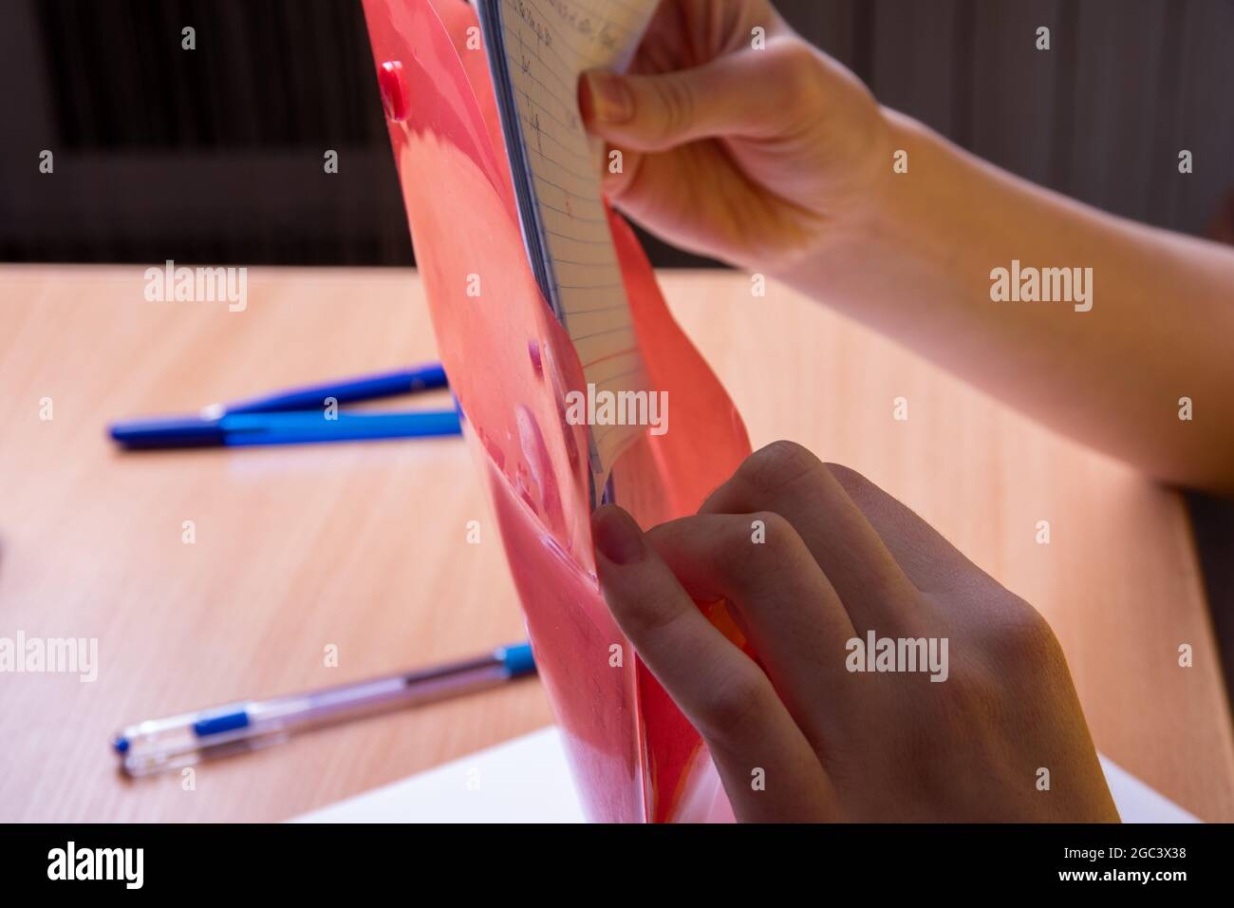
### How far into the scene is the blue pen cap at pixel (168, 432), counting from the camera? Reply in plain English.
I'd estimate 66.6 centimeters.

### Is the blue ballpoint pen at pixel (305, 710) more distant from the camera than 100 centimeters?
nope

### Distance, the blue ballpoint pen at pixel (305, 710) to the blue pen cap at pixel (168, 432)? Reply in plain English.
Around 19.0 centimeters.

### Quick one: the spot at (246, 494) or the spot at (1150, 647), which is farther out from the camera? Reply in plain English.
My answer is the spot at (246, 494).

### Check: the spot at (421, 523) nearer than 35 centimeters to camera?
nope

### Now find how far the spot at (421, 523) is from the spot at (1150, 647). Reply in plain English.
Around 24.5 centimeters.

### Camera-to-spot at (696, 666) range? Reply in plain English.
Around 36.8 centimeters.

